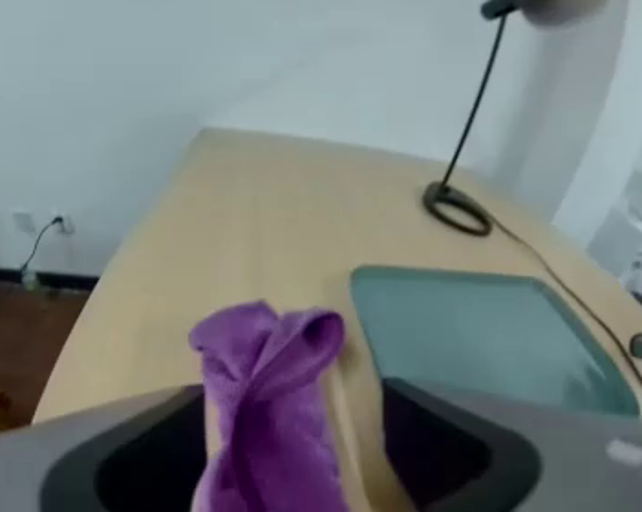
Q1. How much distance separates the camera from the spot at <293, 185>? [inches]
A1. 18.4 in

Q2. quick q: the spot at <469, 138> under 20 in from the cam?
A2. No

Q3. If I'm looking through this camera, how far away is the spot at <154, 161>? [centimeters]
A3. 67.6 cm

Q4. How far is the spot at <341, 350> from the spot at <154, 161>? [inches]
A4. 29.9 in

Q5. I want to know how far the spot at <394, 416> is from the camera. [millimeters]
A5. 103 mm

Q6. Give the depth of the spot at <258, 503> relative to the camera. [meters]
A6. 0.126 m

